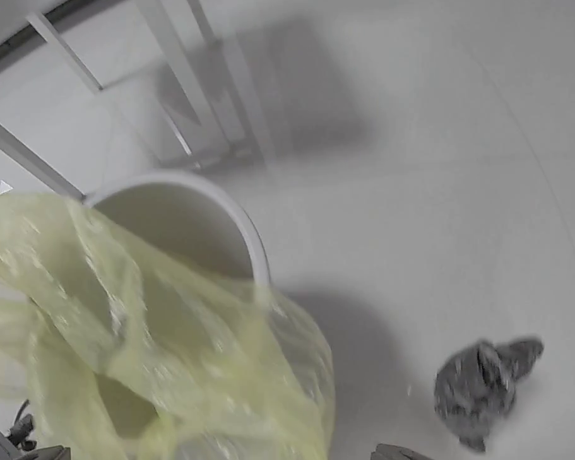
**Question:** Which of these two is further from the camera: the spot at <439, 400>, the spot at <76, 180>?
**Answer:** spot at <76, 180>

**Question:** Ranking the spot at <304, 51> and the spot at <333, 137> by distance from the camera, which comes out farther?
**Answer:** spot at <304, 51>

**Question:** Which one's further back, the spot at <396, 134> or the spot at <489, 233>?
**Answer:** spot at <396, 134>

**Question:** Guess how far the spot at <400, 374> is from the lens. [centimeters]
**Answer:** 38.4

